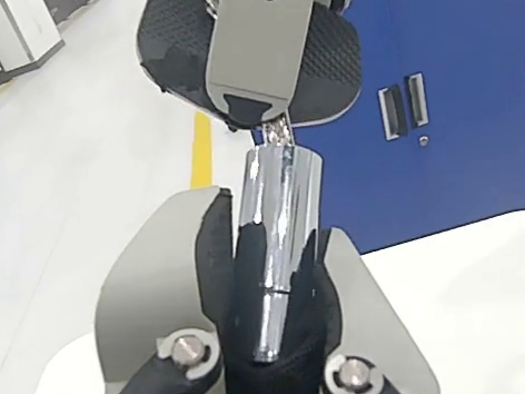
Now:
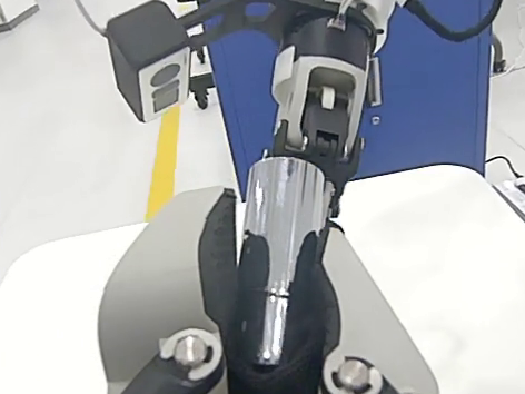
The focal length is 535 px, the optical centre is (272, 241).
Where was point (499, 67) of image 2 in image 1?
out of view
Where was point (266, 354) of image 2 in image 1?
moved
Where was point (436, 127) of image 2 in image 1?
[492, 140]
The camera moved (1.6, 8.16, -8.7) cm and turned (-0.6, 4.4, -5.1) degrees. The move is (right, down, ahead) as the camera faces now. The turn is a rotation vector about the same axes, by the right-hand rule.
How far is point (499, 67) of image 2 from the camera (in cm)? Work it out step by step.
Match in image 1: out of view, so can't triangulate
Estimated depth ≈ 266.2 cm
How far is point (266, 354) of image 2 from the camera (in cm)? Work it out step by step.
Match in image 1: it moved, so can't triangulate
Estimated depth ≈ 10.5 cm
